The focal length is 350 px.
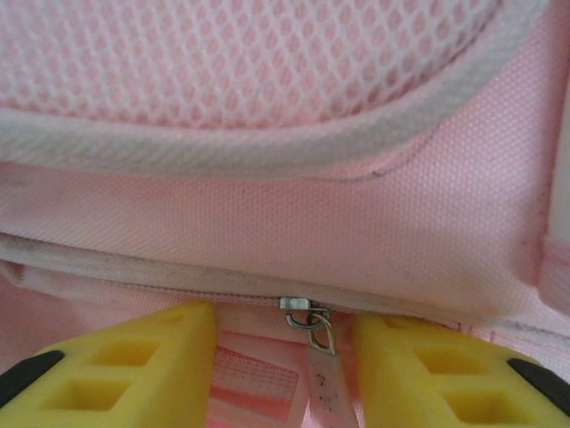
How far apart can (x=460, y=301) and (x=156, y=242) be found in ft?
0.22

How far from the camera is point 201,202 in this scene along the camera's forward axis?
0.07 meters

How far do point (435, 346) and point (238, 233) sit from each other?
0.05 m

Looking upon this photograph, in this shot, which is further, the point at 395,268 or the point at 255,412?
the point at 255,412

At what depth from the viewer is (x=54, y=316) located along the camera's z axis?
0.10 m

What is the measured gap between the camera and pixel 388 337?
7.2 centimetres

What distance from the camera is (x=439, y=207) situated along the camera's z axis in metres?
0.06

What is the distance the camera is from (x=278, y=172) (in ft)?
0.18

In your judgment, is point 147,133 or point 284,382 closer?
point 147,133

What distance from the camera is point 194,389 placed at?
0.245 feet

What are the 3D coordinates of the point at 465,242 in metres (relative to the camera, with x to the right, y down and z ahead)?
(0.034, 0.005, 0.064)

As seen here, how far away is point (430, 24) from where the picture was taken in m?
0.05

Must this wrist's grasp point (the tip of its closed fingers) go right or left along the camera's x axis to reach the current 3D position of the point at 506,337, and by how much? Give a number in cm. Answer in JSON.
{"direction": "right", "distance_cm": 4.8}

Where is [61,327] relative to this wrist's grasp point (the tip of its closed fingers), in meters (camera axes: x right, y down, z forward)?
(-0.069, 0.000, 0.011)

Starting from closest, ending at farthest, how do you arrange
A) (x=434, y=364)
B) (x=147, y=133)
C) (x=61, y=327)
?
(x=147, y=133) < (x=434, y=364) < (x=61, y=327)

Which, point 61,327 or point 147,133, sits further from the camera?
point 61,327

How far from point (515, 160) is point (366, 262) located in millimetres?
32

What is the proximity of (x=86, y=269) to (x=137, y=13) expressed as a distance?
2.37 inches

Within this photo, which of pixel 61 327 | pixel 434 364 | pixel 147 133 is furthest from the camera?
pixel 61 327

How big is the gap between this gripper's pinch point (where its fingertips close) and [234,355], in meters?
0.02

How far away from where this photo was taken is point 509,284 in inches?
2.63

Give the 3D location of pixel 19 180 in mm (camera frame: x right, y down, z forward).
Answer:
(-58, -7, 76)

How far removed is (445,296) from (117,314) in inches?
3.38

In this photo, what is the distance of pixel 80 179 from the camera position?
0.07m

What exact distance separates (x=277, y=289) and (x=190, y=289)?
22 millimetres

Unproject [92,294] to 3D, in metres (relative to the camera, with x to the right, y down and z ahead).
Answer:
(-0.051, 0.022, 0.093)
